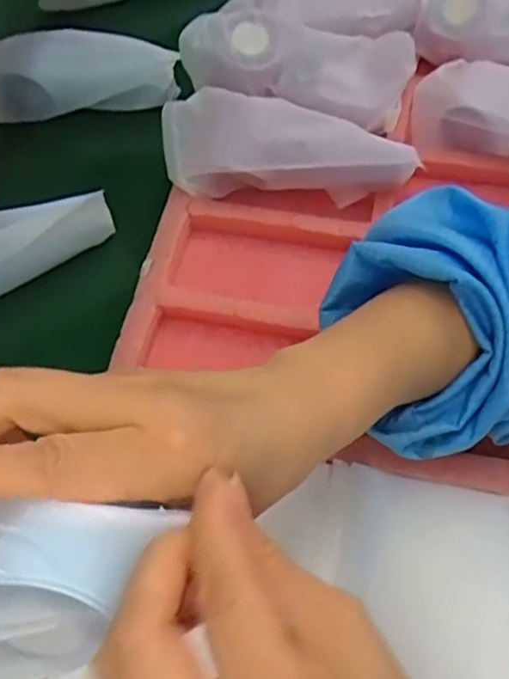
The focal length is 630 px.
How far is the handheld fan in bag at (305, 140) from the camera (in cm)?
48.8
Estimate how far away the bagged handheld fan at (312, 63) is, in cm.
52.2
